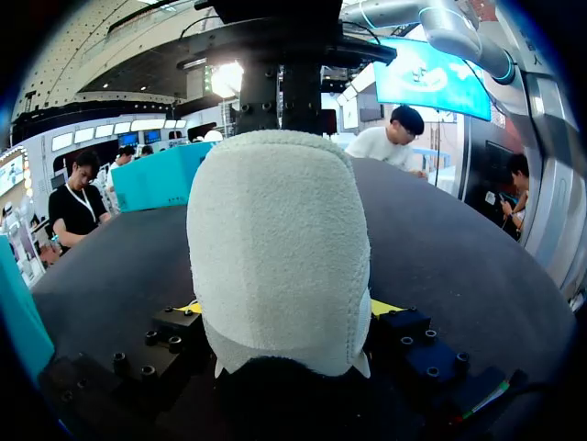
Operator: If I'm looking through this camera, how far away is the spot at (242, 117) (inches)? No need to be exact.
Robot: 4
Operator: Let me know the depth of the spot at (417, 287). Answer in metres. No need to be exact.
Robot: 0.14
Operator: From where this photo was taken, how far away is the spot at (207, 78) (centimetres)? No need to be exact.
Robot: 474
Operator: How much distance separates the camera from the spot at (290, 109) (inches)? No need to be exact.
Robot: 4
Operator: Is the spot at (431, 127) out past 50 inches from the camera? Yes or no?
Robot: yes
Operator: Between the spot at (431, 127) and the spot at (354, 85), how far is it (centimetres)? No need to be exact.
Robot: 367
